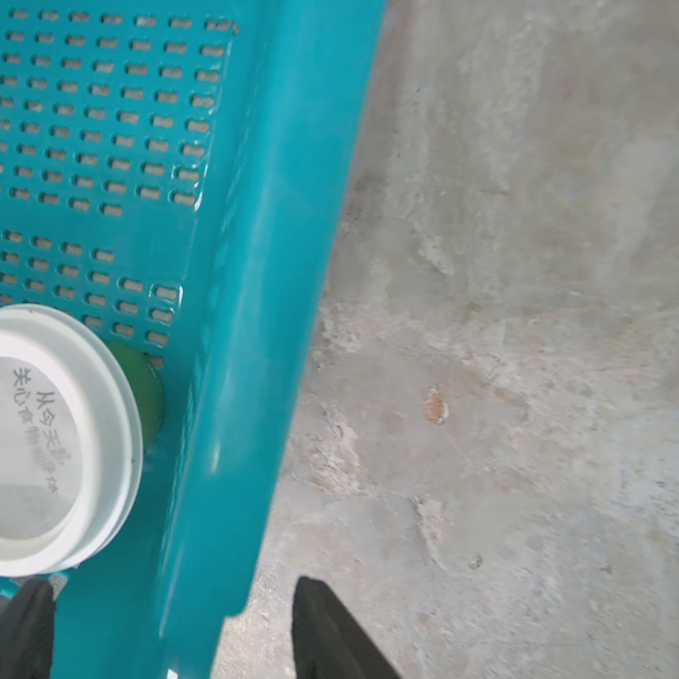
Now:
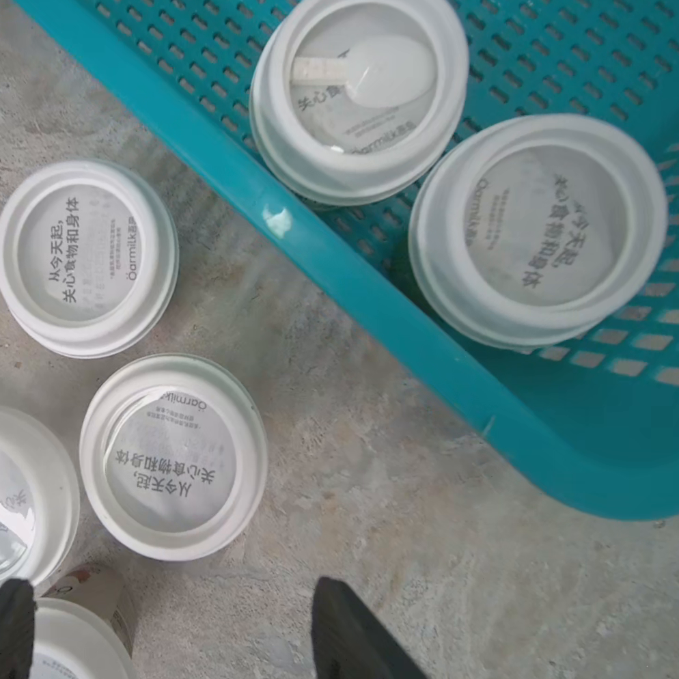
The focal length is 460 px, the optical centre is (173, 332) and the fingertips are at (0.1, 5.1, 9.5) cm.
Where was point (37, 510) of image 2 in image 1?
out of view
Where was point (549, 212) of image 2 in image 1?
[20, 420]
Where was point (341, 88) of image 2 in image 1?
out of view
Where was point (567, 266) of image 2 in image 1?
[68, 460]
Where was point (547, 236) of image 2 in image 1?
[30, 444]
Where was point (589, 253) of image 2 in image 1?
[70, 443]
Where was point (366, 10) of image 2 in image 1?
out of view
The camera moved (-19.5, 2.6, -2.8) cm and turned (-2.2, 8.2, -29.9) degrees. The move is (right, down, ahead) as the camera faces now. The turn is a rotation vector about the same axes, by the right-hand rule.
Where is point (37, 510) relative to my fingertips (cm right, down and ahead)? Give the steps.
In image 1: out of view, so can't triangulate
Estimated depth ≈ 17.4 cm
Right of the camera ≈ -5.1 cm
Down from the camera ≈ 6.3 cm
From the fingertips = (right, down, depth) − fingertips = (-5.1, 6.3, 17.4) − (0.1, 5.1, 9.5) = (-5.2, 1.2, 7.9) cm
Between the fingers? no
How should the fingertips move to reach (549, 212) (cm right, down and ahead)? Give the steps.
In image 1: (20, 420)
Lens distortion: small
With the camera's turn undone = (20, 420) rotated by (2.2, -8.2, 29.9) degrees = (-75, 297)
Parallax in x = -75 − 549 = -624 px
Pixels from centre = -75 − 173 = -248 px
Depth = (focal length × move right − pixels from centre × move ahead) ÷ parallax = (460 × (-19.5) − (-248) × (-2.8)) ÷ (-624) = (-8970 − 694.4) ÷ (-624) = -9664.4 ÷ (-624) = 15.5 cm
Right of the camera ≈ 12.7 cm
Down from the camera ≈ -3.8 cm
From the fingertips = (right, down, depth) − fingertips = (12.7, -3.8, 15.5) − (0.1, 5.1, 9.5) = (12.6, -8.9, 6.0) cm
Between the fingers? no
